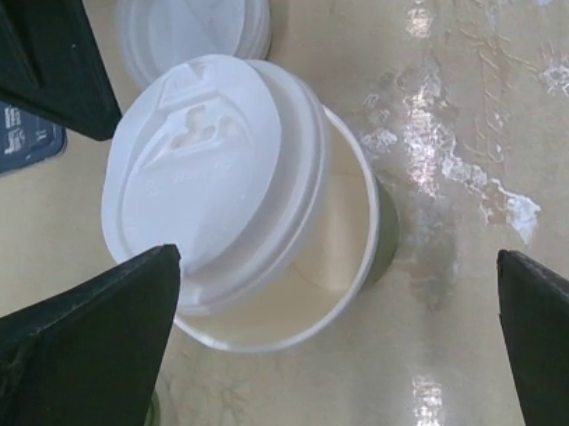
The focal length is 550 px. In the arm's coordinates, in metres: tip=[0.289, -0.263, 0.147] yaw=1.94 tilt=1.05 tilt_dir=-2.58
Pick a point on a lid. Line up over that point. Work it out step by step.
Lid: at (182, 0)
Going straight down, the gripper lands at: (427, 269)
Gap right in the picture ~ -0.132 m
Gap up in the picture ~ 0.150 m
Picture right, in the arm's axes = (cos(yaw), sin(yaw)) = (cos(1.94), sin(1.94)) = (-0.361, 0.933)
Picture up, in the arm's axes = (-sin(yaw), cos(yaw)) = (-0.933, -0.361)
Move = gap right * picture right + gap up * picture up = -0.132 * (-0.361, 0.933) + 0.150 * (-0.933, -0.361) = (-0.092, -0.177) m
New position = tip + move = (0.289, -0.263) + (-0.092, -0.177) = (0.197, -0.440) m
Distance to move = sqrt((-0.092)**2 + (-0.177)**2) = 0.199 m
Already lined up (within 0.02 m)? 0.199 >= 0.02, so no
